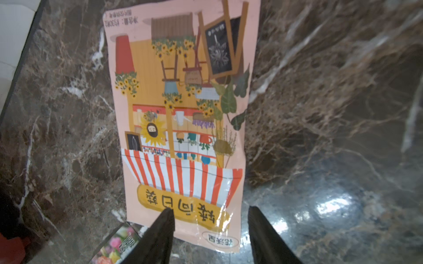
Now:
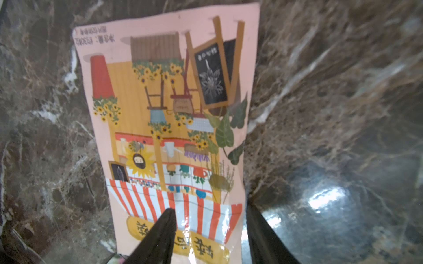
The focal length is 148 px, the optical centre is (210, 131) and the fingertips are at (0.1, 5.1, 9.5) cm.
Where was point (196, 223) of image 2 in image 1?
[200, 189]
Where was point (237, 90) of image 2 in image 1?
[241, 61]
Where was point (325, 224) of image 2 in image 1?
[319, 190]
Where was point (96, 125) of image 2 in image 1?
[116, 98]
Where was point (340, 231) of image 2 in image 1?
[332, 197]
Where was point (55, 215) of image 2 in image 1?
[73, 185]
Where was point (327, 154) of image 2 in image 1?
[320, 121]
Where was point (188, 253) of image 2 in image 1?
[191, 220]
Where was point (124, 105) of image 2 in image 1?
[142, 79]
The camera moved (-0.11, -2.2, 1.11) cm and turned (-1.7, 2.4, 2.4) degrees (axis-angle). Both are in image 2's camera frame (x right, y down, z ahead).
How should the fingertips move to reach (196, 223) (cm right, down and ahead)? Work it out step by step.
In image 1: (200, 189)
Lens distortion: small
Without the rotation = (200, 189) rotated by (1.7, -2.4, -2.4) degrees = (196, 185)
Disparity in y = 185 − 223 = -38 px
Pixels from centre = 185 − 131 = 54 px
Depth = (focal length × move down − pixels from centre × move ahead) / disparity = (148 × (-2.2) − 54 × 1.11) / (-38) = (-325.6 − 59.94) / (-38) = -385.54 / (-38) = 10.1 cm
Right of the camera ≈ -1.0 cm
Down from the camera ≈ 5.8 cm
From the fingertips = (right, down, depth) − fingertips = (-1.0, 5.8, 10.1) − (0.1, 5.1, 9.5) = (-1.1, 0.7, 0.6) cm
Between the fingers? maybe
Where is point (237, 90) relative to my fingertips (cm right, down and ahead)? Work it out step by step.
In image 1: (241, 61)
Lens distortion: small, but non-square pixels can throw off triangulation
Depth ≈ 7.8 cm
Right of the camera ≈ 1.4 cm
Down from the camera ≈ -2.0 cm
From the fingertips = (right, down, depth) − fingertips = (1.4, -2.0, 7.8) − (0.1, 5.1, 9.5) = (1.3, -7.1, -1.7) cm
Between the fingers? no
